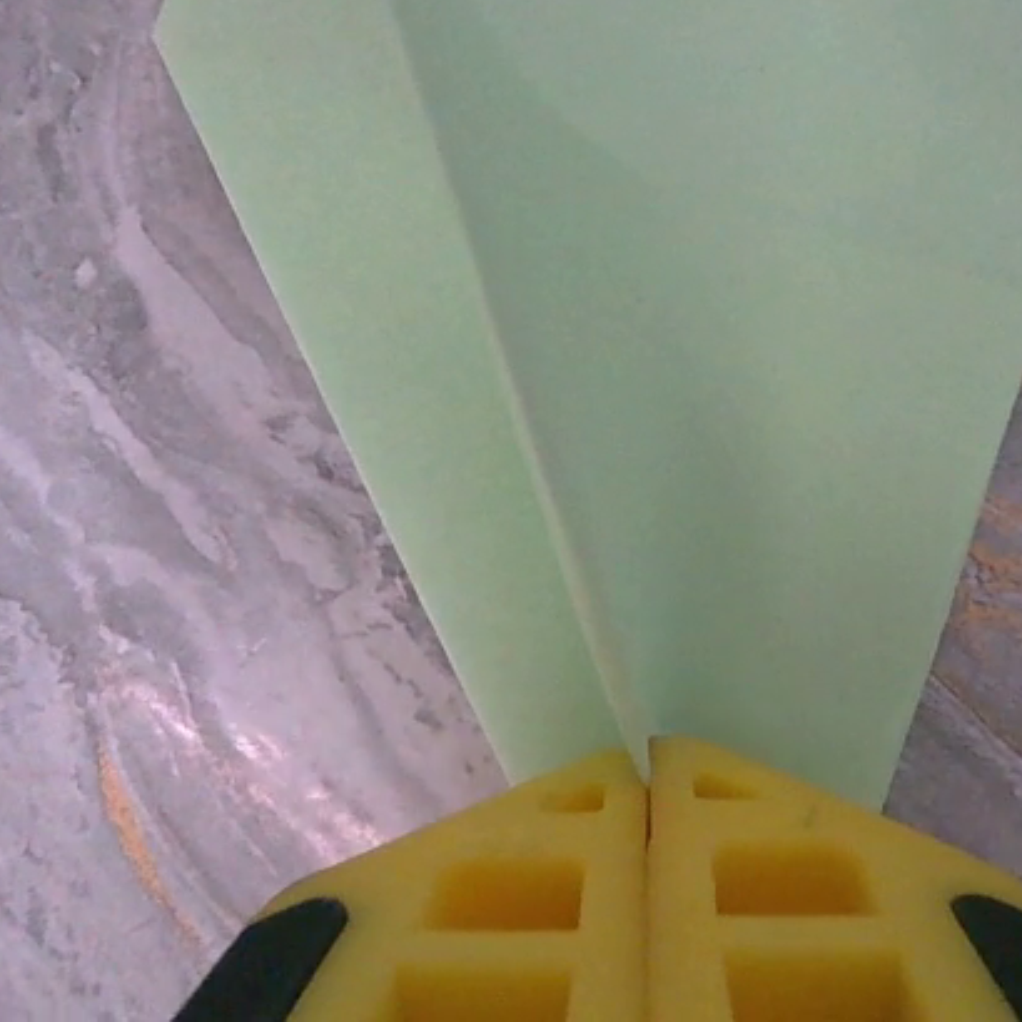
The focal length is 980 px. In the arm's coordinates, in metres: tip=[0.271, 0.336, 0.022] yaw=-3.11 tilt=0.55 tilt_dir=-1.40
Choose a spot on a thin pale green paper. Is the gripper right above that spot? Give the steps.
Thin pale green paper: at (654, 155)
Going straight down, the gripper lands at: (653, 780)
Offset right in the image ≈ 0.002 m
Offset up in the image ≈ 0.064 m
Image right, in the arm's axes = (cos(yaw), sin(yaw)) = (cos(-3.11), sin(-3.11)) = (-1.000, -0.032)
Image up, in the arm's axes = (-sin(yaw), cos(yaw)) = (0.032, -1.000)
Move = offset right × image right + offset up × image up = 0.002 × (-1.000, -0.032) + 0.064 × (0.032, -1.000) = (0.000, -0.064) m
Goal = tip + move = (0.271, 0.336) + (0.000, -0.064) = (0.271, 0.272) m
Length of the move = √(0.000² + (-0.064)²) = 0.064 m
Lined up (within 0.02 m)? 0.064 ≥ 0.02, so no
